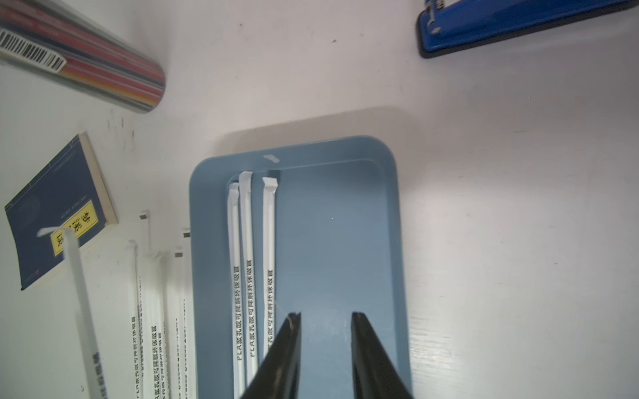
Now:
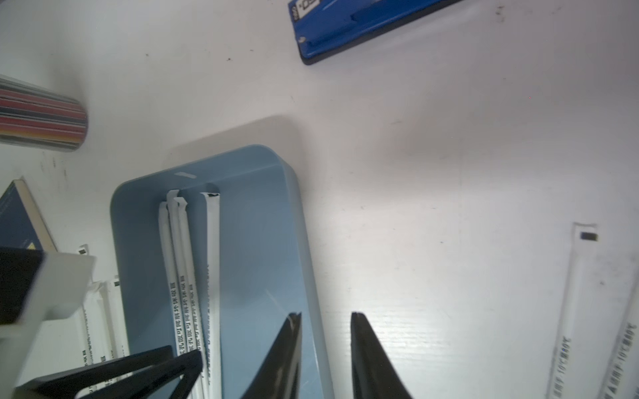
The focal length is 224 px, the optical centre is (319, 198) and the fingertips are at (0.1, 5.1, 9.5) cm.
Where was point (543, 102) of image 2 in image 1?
out of view
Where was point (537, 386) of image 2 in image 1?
out of view
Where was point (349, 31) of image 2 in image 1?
[484, 28]
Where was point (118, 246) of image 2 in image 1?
[196, 221]
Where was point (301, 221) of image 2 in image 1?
[395, 220]
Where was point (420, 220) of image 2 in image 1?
[533, 237]
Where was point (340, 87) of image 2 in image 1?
[459, 86]
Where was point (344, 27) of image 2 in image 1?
[481, 23]
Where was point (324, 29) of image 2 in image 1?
[464, 22]
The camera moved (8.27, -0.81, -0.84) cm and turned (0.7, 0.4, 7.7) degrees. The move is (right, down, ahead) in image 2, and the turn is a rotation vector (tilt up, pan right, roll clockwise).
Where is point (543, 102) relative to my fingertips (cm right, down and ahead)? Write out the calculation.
Match in image 1: out of view, so can't triangulate
Depth by eye ~ 15.8 cm
Right of the camera ~ 15.9 cm
Down from the camera ~ -6.3 cm
From the fingertips = (right, down, depth) - fingertips = (15.9, -6.3, 15.8) - (0.1, 5.1, 9.5) = (15.8, -11.4, 6.3) cm
Between the fingers? no
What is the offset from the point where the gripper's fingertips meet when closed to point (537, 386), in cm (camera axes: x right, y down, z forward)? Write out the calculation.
Match in image 1: out of view, so can't triangulate
Depth by eye ~ 16.1 cm
Right of the camera ~ 15.7 cm
Down from the camera ~ 12.6 cm
From the fingertips = (right, down, depth) - fingertips = (15.7, 12.6, 16.1) - (0.1, 5.1, 9.5) = (15.6, 7.5, 6.6) cm
Between the fingers? no
